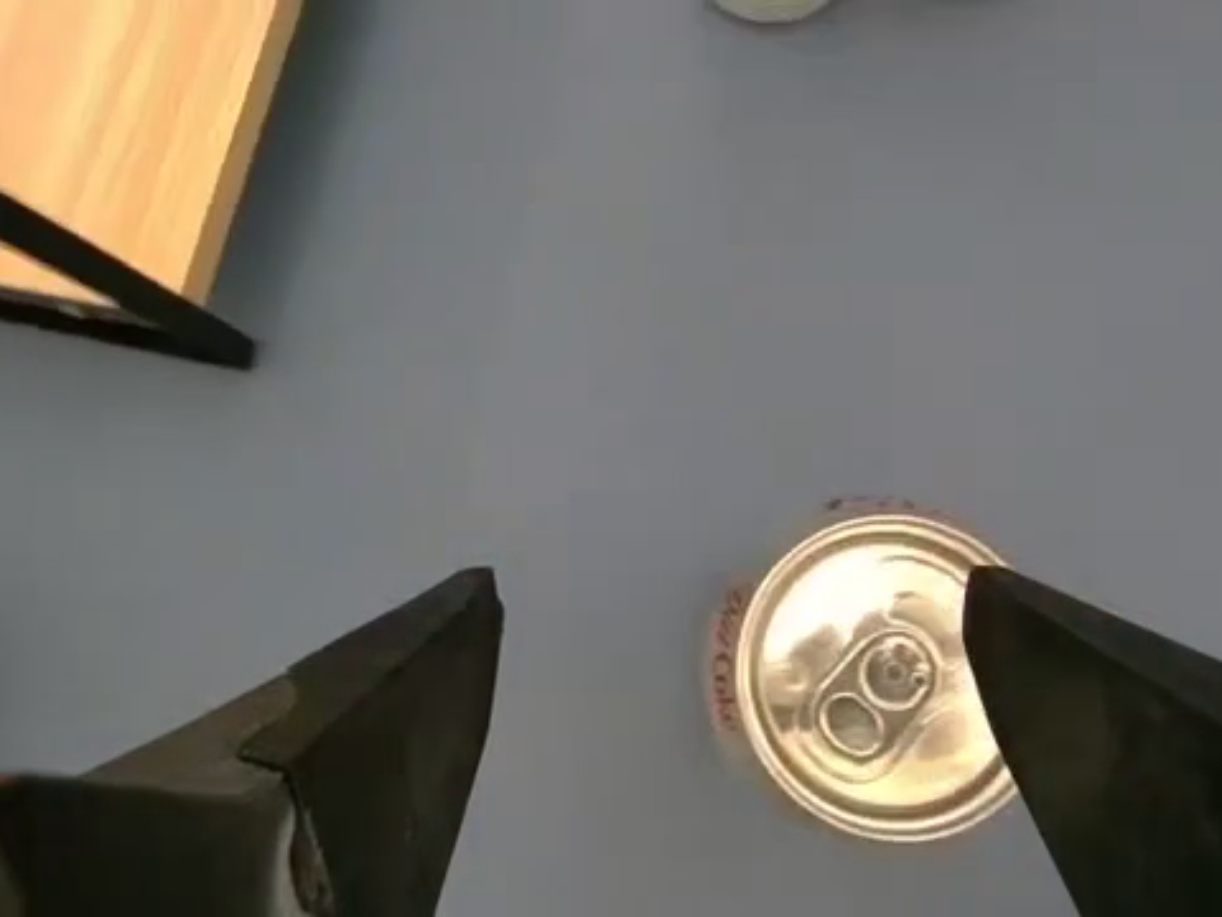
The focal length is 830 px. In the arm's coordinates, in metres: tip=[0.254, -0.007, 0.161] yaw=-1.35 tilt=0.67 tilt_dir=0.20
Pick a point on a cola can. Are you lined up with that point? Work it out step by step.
Cola can: pixel (877, 676)
Where the gripper would land if lowered straight down: (683, 690)
Offset right in the picture ≈ 0.028 m
Offset up in the picture ≈ -0.006 m
Picture right, in the arm's axes = (cos(yaw), sin(yaw)) = (cos(-1.35), sin(-1.35)) = (0.219, -0.976)
Picture up, in the arm's axes = (-sin(yaw), cos(yaw)) = (0.976, 0.219)
Move = offset right × picture right + offset up × picture up = 0.028 × (0.219, -0.976) + (-0.006) × (0.976, 0.219) = (0.000, -0.029) m
Target = tip + move = (0.254, -0.007) + (0.000, -0.029) = (0.254, -0.036) m
Length of the move = √(0.000² + (-0.029)²) = 0.029 m
Lined up (within 0.02 m)? 0.029 ≥ 0.02, so no
